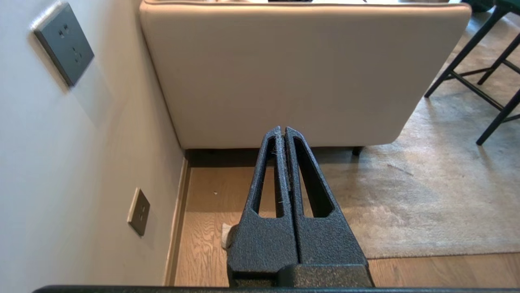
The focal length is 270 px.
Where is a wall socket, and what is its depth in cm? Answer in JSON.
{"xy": [139, 208], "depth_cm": 61.0}
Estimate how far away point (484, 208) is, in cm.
104.4
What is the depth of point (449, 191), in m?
1.091
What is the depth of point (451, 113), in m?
1.393
